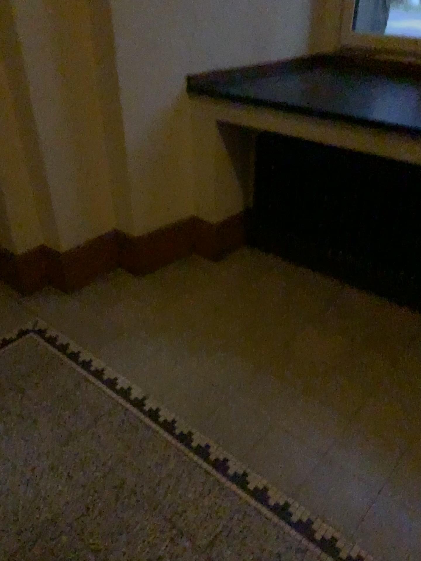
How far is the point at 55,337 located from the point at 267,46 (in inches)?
74.0

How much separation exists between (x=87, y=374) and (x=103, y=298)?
54 cm

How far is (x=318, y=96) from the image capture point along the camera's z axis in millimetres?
2691

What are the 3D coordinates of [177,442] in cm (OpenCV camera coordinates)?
(-11, 58, 162)

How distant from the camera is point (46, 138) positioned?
80.2 inches

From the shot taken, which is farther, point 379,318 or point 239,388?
point 379,318

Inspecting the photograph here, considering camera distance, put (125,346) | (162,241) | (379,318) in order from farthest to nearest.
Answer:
(162,241), (379,318), (125,346)

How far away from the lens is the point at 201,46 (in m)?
2.24

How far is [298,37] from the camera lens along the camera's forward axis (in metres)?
2.67

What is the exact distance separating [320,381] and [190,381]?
20.3 inches

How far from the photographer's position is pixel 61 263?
2.37 m

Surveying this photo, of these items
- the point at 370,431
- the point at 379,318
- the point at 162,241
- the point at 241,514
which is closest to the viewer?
the point at 241,514

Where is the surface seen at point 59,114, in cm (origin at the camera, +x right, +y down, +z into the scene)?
(-66, -70, 205)

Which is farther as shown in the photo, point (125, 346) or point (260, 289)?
point (260, 289)

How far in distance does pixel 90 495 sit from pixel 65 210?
1326mm

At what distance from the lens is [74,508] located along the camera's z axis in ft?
4.68

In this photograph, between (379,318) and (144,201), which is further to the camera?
(144,201)

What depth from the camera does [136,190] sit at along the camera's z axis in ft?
7.80

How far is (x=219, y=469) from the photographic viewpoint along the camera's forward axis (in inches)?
60.3

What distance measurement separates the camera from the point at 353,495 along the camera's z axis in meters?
1.46

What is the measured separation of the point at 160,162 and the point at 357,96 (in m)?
1.14

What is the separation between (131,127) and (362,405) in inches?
61.8

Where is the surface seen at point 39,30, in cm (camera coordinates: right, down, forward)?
(-67, -96, 185)
